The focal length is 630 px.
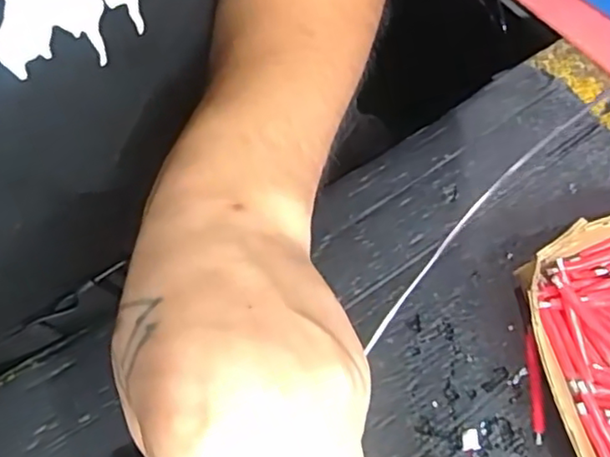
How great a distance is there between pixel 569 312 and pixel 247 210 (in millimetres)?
173

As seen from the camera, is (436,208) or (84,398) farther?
(436,208)

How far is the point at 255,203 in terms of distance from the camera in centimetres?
22.0

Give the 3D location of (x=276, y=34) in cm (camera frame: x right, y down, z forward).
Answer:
(-1.1, -8.0, 26.5)

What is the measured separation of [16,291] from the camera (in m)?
0.283

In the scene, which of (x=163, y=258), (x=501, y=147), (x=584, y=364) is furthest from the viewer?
(x=501, y=147)

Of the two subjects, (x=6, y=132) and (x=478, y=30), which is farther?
(x=478, y=30)

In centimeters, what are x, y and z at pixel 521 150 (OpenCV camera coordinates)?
(12.9, -4.6, 37.0)

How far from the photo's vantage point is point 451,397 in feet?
0.991

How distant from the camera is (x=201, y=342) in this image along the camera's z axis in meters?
0.178

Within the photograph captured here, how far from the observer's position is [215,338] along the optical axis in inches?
7.07

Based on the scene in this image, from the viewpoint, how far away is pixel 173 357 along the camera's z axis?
0.177m

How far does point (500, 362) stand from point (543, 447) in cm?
4.4

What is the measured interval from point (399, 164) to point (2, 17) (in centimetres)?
23.7

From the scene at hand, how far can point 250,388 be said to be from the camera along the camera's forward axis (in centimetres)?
17.0

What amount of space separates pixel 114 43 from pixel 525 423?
23.9cm

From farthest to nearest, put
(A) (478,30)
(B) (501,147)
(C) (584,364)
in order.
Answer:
1. (A) (478,30)
2. (B) (501,147)
3. (C) (584,364)

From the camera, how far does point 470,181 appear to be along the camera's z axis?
35.9cm

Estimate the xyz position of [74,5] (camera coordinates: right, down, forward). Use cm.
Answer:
(-6.5, -6.4, 18.8)

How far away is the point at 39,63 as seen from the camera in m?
0.194

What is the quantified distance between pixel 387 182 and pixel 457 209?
0.143 ft

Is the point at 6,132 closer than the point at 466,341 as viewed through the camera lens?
Yes

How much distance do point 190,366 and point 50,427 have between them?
0.168 m
